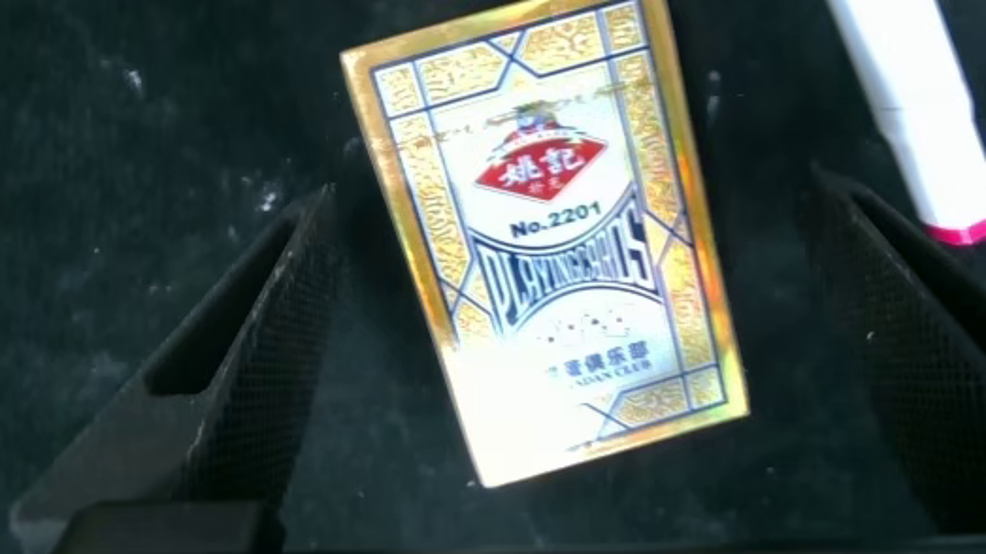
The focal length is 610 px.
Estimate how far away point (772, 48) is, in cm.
13.3
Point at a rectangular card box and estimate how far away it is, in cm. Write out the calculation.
Pixel: (519, 102)
Edges: (497, 10), (620, 449)
Size in pixels = sqrt((620 - 497)^2 + (449 - 10)^2) = 456 px
True size ≈ 9.4 cm
Distance from the camera = focal length * true size / size in pixels = 610 * 9.4 / 456 = 12.6 cm
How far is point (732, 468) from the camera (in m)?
0.154
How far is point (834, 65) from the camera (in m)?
0.135
